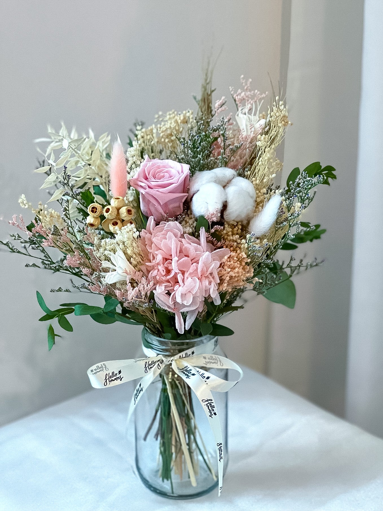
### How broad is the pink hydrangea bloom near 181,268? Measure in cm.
roughly 9.1 cm

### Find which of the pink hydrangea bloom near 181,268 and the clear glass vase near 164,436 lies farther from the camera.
the clear glass vase

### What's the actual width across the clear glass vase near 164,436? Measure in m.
roughly 0.095 m

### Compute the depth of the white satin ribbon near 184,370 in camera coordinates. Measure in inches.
roughly 27.6 in

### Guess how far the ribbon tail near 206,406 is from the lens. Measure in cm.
roughly 69.3 cm

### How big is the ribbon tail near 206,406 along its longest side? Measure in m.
roughly 0.134 m

